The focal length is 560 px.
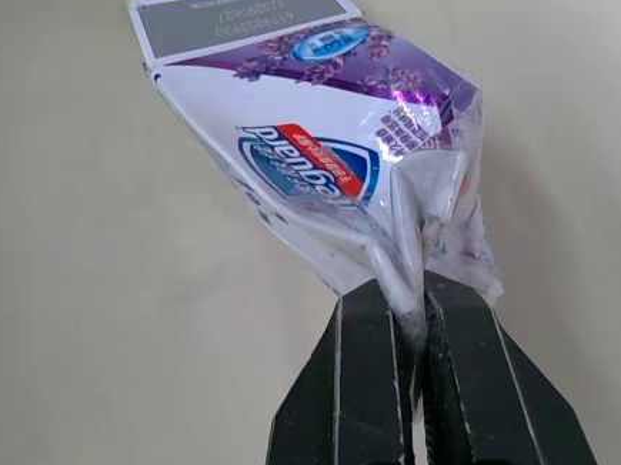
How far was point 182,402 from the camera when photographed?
6.01 inches

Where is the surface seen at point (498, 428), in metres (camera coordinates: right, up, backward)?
(0.021, -0.022, -0.060)

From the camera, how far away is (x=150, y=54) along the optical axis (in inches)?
5.69

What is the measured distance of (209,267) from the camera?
0.169 meters

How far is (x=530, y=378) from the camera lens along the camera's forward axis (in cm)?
6.5

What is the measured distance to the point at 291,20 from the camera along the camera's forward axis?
0.511ft

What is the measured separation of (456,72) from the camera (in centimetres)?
14.0

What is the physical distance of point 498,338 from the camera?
0.231 feet

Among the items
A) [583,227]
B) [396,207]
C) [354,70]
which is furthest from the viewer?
[583,227]

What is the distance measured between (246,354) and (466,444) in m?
0.107

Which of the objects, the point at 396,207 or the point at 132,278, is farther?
the point at 132,278

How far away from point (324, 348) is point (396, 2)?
185 mm

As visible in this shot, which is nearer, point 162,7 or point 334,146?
point 334,146

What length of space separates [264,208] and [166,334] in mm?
55

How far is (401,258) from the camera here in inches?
3.67

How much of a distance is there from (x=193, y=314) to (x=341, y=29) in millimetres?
90

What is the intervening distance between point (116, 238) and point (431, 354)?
120mm

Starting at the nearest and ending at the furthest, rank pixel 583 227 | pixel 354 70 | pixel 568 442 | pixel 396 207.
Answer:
1. pixel 568 442
2. pixel 396 207
3. pixel 354 70
4. pixel 583 227

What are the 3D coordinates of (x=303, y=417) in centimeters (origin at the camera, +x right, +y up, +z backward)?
(-0.1, -2.2, -6.4)

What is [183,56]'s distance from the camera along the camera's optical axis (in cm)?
14.3

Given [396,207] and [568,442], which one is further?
[396,207]

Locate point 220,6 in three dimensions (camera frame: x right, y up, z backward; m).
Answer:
(-0.025, 0.063, -0.160)

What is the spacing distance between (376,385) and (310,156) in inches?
2.78
